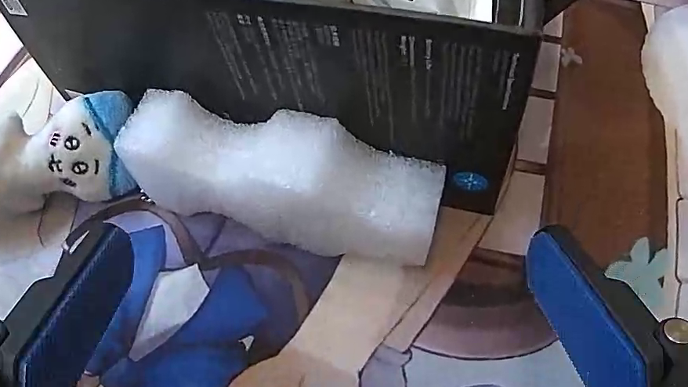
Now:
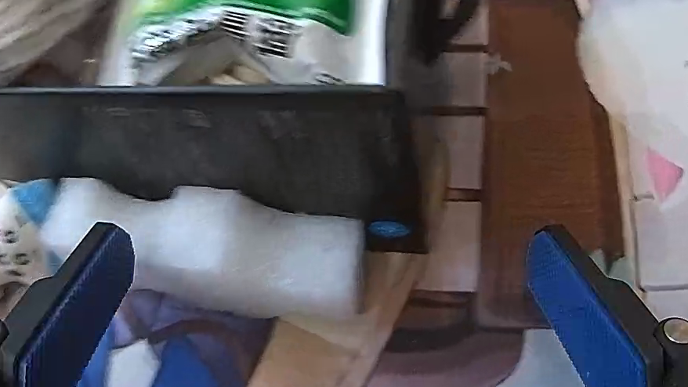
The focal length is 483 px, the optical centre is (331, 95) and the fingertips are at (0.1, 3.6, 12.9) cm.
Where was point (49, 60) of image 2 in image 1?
out of view
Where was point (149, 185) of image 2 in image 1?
[247, 105]
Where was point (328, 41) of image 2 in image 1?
out of view
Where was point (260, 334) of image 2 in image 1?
[321, 272]
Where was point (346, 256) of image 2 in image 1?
[429, 200]
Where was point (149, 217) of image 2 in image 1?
[237, 139]
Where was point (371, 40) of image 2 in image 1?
[481, 2]
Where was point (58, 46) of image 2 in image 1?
out of view
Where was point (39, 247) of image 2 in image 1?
[103, 158]
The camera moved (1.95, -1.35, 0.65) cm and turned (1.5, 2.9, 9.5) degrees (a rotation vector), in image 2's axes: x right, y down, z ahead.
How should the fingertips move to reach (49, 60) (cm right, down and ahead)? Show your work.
Match in image 1: out of view, so can't triangulate
Depth ≈ 12.5 cm
Right of the camera ≈ -8.3 cm
Down from the camera ≈ -1.0 cm
Offset = (right, down, depth) - fingertips = (-8.3, -1.0, 12.5) - (0.1, 3.6, 12.9) = (-8.4, -4.6, -0.4) cm
If I closed now, would that point be between the fingertips? no
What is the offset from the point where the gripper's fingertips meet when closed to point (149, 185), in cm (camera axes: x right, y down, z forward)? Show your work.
Match in image 1: (247, 105)
Lens distortion: too large to triangulate
Depth ≈ 12.3 cm
Right of the camera ≈ -4.9 cm
Down from the camera ≈ 2.4 cm
Offset = (right, down, depth) - fingertips = (-4.9, 2.4, 12.3) - (0.1, 3.6, 12.9) = (-5.0, -1.2, -0.6) cm
If I closed now, would that point be between the fingertips? no
